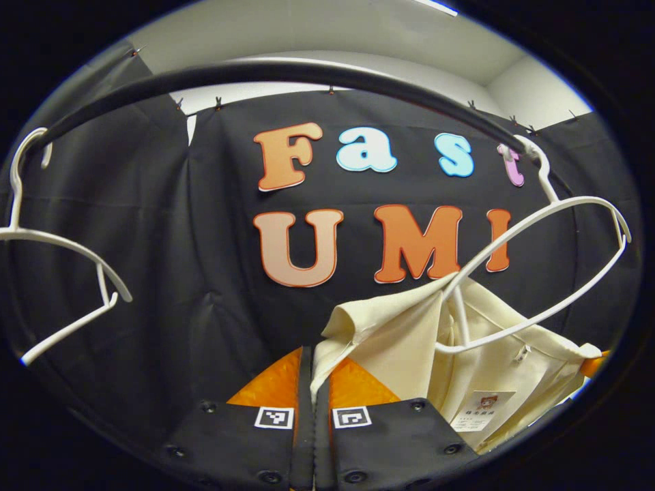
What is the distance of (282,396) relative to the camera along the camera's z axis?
7.9 cm

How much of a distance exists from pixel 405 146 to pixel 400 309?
2.988 feet

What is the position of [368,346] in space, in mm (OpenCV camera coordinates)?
(33, 87, 150)

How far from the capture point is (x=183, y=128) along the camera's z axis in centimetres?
73.9

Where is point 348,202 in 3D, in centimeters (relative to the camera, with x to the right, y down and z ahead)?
(7.8, -17.8, 79.0)

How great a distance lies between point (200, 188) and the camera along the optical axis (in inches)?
31.40

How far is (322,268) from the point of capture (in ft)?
2.591

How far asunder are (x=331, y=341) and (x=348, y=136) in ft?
2.978

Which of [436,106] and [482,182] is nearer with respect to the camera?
[436,106]

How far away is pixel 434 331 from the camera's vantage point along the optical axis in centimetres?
15.0

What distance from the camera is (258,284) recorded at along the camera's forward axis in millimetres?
827

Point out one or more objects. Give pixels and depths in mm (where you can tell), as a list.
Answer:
- cream garment (396,340): 153 mm
- white hanger (552,252)
- black rail (286,72)

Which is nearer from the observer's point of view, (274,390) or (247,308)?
(274,390)

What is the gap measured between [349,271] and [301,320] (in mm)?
289

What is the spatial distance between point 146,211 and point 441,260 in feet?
3.473

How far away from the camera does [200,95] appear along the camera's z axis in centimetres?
81.8

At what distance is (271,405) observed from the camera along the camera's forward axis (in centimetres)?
7.0

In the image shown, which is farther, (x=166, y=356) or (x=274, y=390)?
(x=166, y=356)
